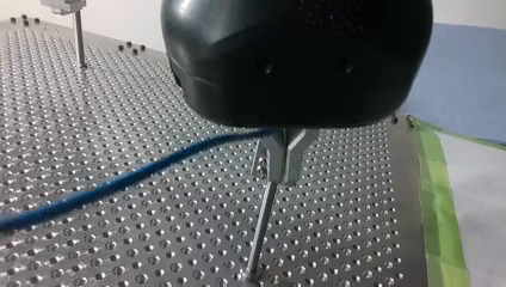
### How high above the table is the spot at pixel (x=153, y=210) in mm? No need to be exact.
0

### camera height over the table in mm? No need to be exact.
250

